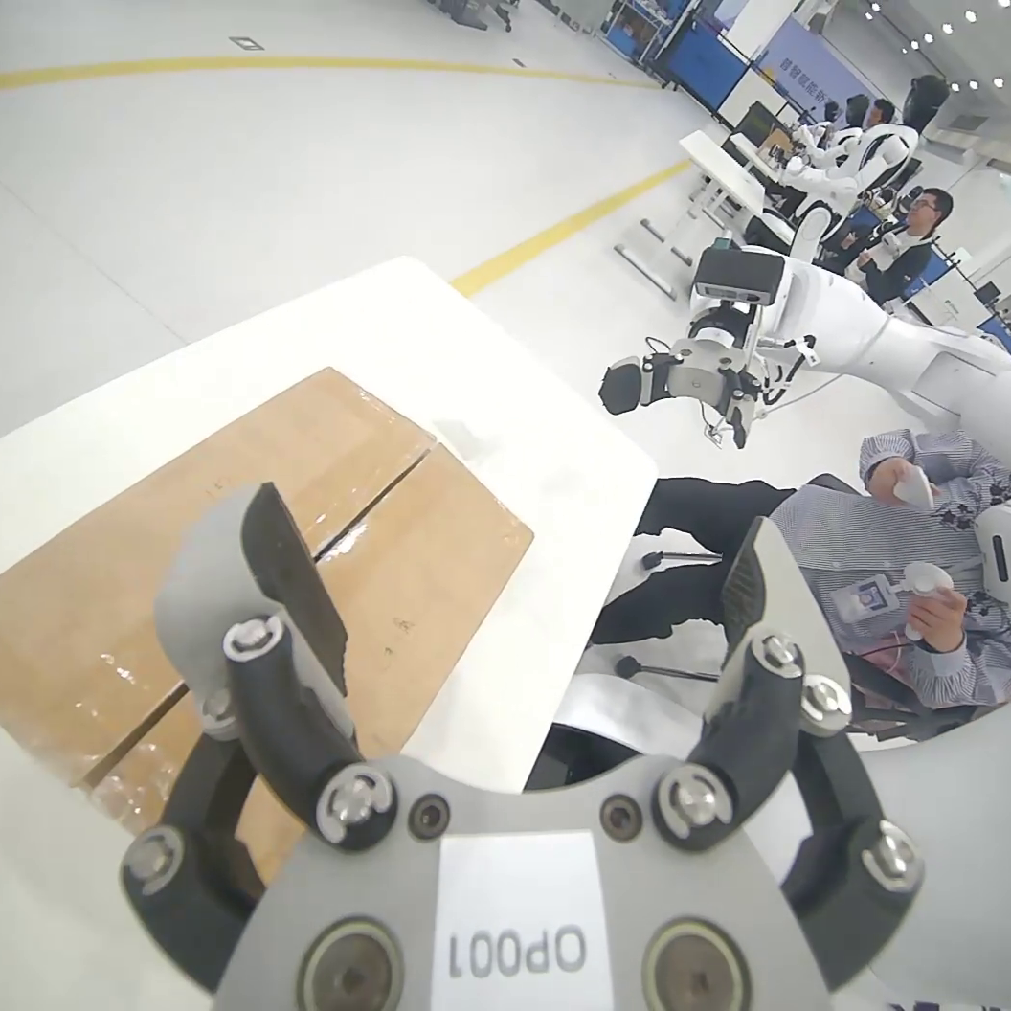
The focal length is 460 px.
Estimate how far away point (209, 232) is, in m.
1.379
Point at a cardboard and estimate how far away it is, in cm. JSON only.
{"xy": [59, 654], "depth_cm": 22.1}
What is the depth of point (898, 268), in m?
2.853
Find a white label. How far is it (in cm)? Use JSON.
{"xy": [519, 935], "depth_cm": 4.8}
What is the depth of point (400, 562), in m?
0.340
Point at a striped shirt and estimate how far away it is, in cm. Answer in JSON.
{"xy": [881, 538], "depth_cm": 82.5}
